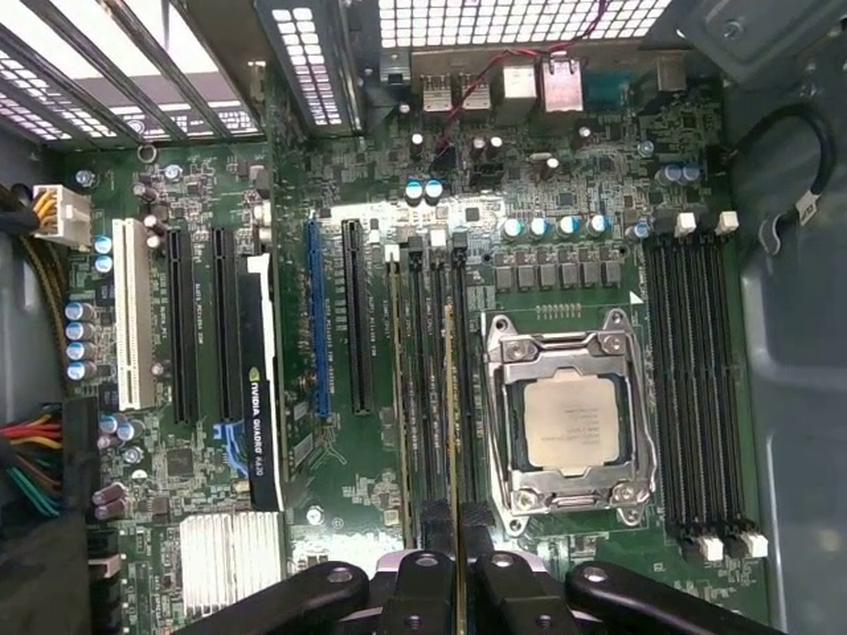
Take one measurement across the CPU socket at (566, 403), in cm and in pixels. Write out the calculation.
Physical size ≈ 8.2 cm
Endpoints: (561, 333), (576, 509)
Apparent size = √((576 − 561)² + (509 − 333)²) = 177 px
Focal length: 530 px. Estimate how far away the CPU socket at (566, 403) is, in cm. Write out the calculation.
Distance = focal length × physical size / apparent size = 530 × 8.2 / 177 = 24.6 cm
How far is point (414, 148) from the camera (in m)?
0.248
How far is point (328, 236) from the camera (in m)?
0.251
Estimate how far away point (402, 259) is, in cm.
24.7
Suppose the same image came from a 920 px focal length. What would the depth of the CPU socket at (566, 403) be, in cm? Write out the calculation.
Distance = focal length × physical size / apparent size = 920 × 8.2 / 177 = 42.6 cm
